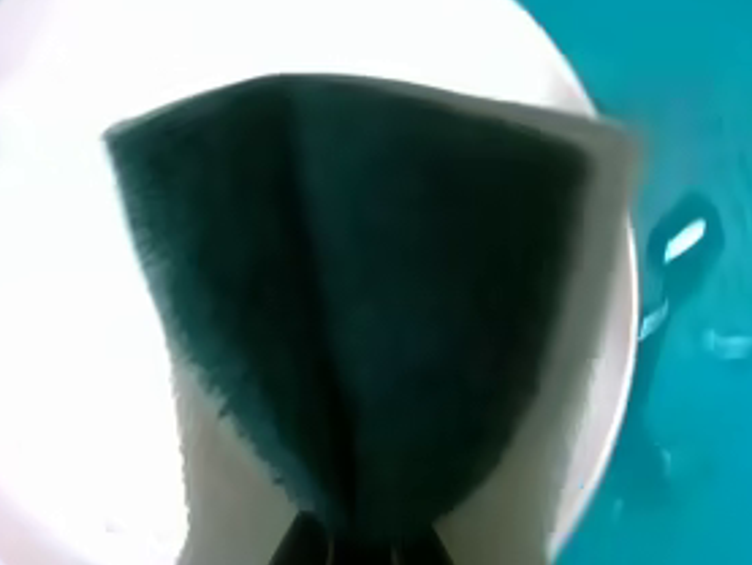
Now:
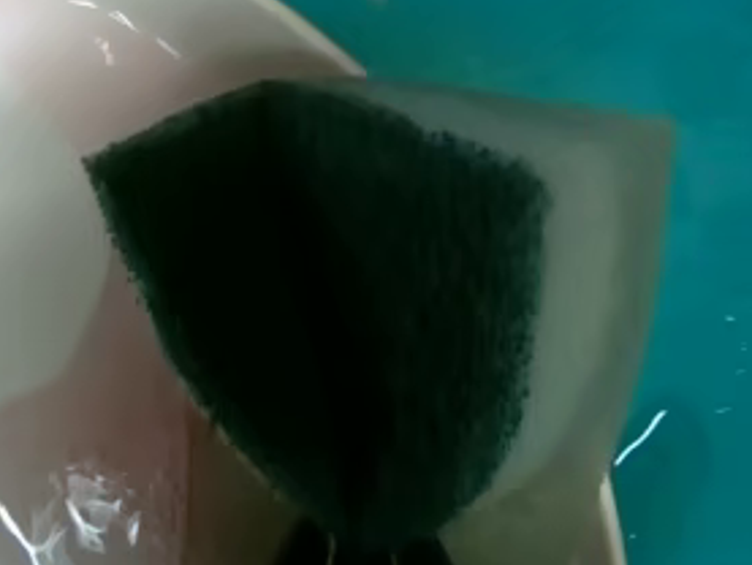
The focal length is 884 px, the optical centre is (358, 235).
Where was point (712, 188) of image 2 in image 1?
[734, 78]
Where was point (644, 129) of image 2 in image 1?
[692, 42]
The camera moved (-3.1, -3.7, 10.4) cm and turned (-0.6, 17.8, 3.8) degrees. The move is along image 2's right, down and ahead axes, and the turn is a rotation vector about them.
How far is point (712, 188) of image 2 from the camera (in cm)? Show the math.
Match in image 1: (734, 78)
Lens distortion: small
Corrected for the turn = (734, 78) rotated by (0.6, -17.8, -3.8) degrees = (429, 66)
Disparity in x = 429 - 712 = -283 px
Pixels from centre = 429 - 358 = 71 px
Depth = (focal length * move right - pixels from centre * move ahead) / disparity = (884 * (-3.1) - 71 * 10.4) / (-283) = (-2740.4 - 738.4) / (-283) = -3478.8 / (-283) = 12.3 cm
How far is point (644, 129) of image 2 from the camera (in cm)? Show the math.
Match in image 1: (692, 42)
Lens distortion: small
Corrected for the turn = (692, 42) rotated by (0.6, -17.8, -3.8) degrees = (391, 33)
Disparity in x = 391 - 644 = -253 px
Pixels from centre = 391 - 358 = 33 px
Depth = (focal length * move right - pixels from centre * move ahead) / disparity = (884 * (-3.1) - 33 * 10.4) / (-253) = (-2740.4 - 343.2) / (-253) = -3083.6 / (-253) = 12.2 cm
